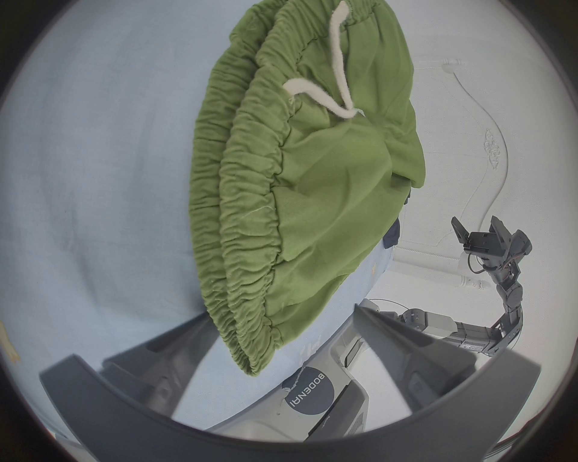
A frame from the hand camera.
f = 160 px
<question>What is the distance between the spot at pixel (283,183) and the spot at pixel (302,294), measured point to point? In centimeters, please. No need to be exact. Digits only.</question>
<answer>8</answer>
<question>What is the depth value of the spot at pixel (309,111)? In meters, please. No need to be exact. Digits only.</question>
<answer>0.07</answer>
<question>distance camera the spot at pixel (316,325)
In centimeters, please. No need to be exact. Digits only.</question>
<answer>19</answer>
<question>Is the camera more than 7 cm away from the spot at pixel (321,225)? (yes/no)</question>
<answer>Yes.</answer>
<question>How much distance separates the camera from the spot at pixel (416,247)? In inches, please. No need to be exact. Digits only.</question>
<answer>27</answer>
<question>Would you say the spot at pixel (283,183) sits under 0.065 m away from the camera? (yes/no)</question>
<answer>No.</answer>
